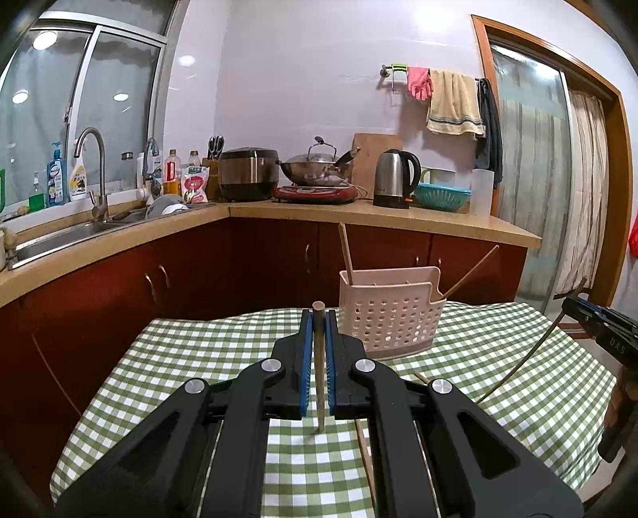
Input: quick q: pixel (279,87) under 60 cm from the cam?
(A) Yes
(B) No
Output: B
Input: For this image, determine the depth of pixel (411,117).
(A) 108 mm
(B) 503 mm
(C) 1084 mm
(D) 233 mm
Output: C
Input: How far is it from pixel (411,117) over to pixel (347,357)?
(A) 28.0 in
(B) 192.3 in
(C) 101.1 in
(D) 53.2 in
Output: D
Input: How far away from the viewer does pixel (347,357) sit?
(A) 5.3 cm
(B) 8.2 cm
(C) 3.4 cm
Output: B
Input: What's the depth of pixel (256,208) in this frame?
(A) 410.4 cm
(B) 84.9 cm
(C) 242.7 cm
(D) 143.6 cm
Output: B
